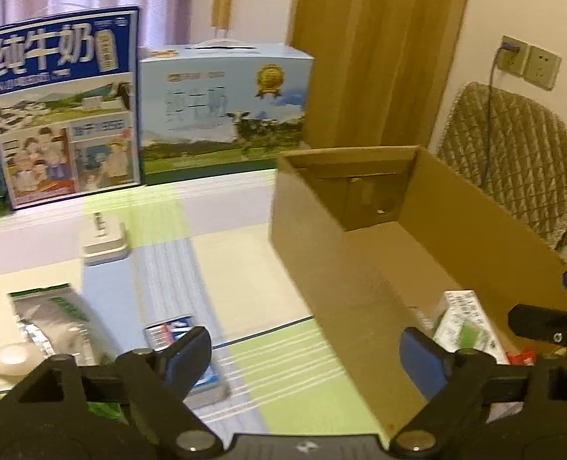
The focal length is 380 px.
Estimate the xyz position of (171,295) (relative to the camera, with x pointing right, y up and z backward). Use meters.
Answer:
(-0.125, -0.071, -0.401)

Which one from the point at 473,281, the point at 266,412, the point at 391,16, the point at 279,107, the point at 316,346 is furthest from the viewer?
the point at 391,16

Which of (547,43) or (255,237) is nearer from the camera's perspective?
(255,237)

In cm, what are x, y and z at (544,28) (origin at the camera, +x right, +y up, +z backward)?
(59.1, 47.6, -62.1)

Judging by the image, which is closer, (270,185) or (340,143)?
(270,185)

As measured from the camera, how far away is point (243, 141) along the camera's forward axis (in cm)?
59.8

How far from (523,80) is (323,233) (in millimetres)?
749

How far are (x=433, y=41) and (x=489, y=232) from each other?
2.154ft

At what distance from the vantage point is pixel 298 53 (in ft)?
1.89

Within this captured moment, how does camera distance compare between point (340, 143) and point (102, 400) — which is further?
point (340, 143)

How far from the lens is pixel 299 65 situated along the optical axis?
1.835ft

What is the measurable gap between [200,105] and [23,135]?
0.885ft

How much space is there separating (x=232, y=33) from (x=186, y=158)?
0.53 meters

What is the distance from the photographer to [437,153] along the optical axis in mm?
922

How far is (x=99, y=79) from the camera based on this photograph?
1.450ft

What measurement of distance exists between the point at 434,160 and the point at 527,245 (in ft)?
0.58

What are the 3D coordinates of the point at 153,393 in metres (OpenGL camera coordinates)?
(-0.030, -0.037, -0.076)

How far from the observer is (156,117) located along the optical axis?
51.3 centimetres

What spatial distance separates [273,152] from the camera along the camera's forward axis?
2.084ft

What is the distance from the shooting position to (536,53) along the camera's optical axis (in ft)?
2.17

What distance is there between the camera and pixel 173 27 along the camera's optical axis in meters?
1.24

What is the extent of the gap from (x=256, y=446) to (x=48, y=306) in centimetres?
33.6

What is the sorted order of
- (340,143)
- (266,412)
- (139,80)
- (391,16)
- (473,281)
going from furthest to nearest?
(340,143)
(391,16)
(139,80)
(473,281)
(266,412)
